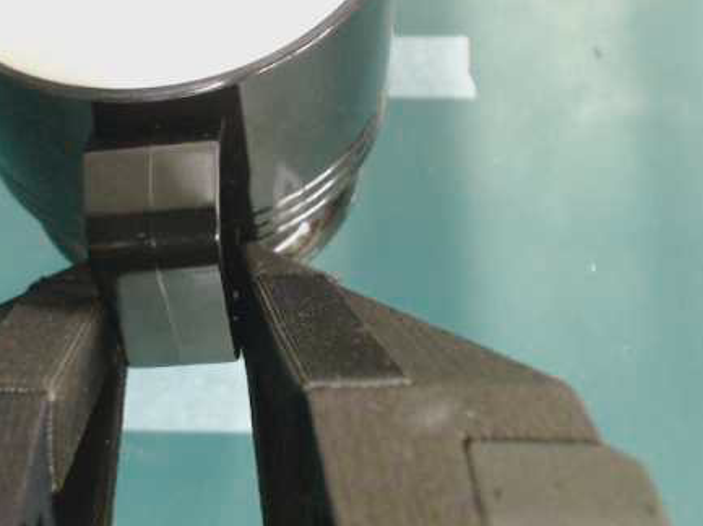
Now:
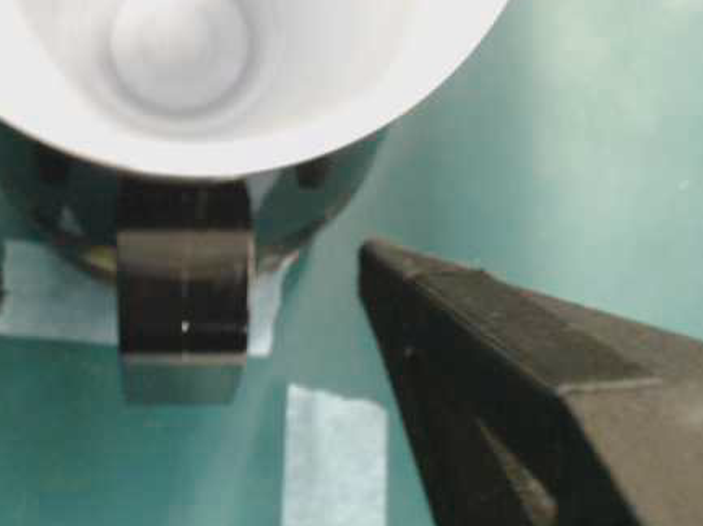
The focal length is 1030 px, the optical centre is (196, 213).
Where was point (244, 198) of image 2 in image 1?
moved
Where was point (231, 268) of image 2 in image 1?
moved
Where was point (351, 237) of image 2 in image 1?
hidden
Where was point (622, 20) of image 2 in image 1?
[539, 135]
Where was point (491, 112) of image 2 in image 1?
[435, 222]
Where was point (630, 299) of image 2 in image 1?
[550, 365]
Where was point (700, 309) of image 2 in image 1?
[606, 369]
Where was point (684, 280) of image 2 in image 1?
[593, 347]
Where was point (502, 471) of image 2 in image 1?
on the gripper
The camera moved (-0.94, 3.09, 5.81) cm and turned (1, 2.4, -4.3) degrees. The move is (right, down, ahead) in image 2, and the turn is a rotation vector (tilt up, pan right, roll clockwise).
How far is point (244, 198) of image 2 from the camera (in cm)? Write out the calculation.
Match in image 1: it moved, so can't triangulate
Estimated depth ≈ 13.6 cm
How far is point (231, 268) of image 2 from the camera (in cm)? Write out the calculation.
Match in image 1: it moved, so can't triangulate
Estimated depth ≈ 13.2 cm
